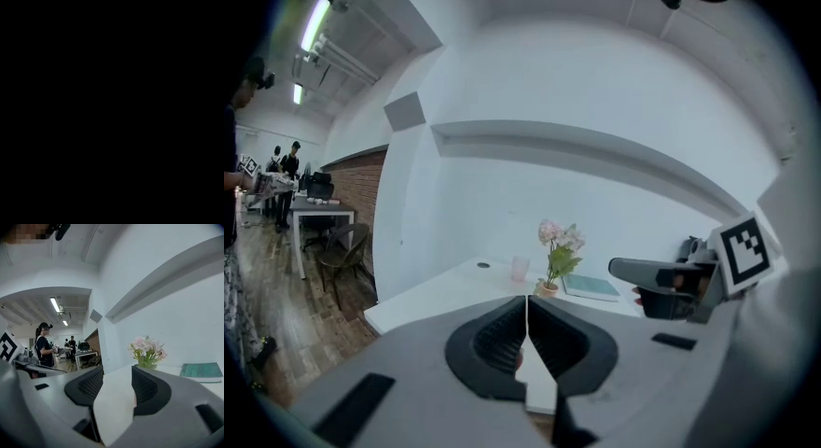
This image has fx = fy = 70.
How far apart, point to point, are the spot at pixel (139, 320) and the flowers at (147, 347)? I need it in cm. Number only.

54.6

How far apart, point to point, are the spot at pixel (138, 276) and the spot at pixel (165, 311)? I need it in cm. Number only.

37.6

How far apart, point to point, are the spot at pixel (72, 296) and the spot at pixel (151, 348)? I need it in cm. Number only.

339.6

How far apart, point to point, are the spot at pixel (65, 327) and the spot at pixel (95, 389)? I need it in cm. Number only.

599.1

